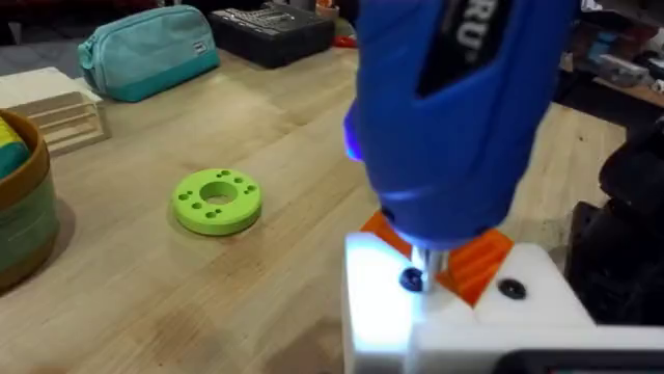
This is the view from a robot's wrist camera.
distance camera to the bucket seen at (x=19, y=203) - 26 centimeters
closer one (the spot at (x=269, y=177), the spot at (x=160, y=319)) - the spot at (x=160, y=319)
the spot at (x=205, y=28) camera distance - 65 centimeters
